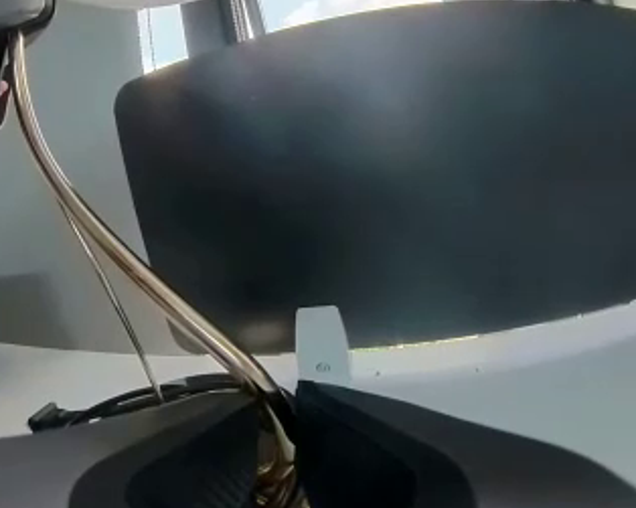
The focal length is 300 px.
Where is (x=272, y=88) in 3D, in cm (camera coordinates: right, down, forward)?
(-2.8, -10.5, 17.6)

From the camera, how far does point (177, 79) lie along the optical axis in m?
0.18

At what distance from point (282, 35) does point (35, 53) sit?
54.8 centimetres

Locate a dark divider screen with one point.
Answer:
(452, 173)

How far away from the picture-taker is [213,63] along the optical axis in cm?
17.7

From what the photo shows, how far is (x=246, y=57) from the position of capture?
6.81 inches

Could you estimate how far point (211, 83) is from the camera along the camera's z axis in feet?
0.59

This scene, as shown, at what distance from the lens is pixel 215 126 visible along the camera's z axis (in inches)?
7.37

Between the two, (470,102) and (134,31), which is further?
(134,31)

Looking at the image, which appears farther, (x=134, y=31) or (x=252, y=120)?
(x=134, y=31)

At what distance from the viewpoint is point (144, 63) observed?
0.37m

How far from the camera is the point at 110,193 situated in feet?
1.30

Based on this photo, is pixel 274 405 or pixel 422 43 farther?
pixel 422 43

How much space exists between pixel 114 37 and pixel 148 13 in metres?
0.07

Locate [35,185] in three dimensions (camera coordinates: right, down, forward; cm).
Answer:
(-49.4, -11.7, 40.3)

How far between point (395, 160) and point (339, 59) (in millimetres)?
72

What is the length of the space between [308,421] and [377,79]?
18.1cm

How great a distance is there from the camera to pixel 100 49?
348 mm
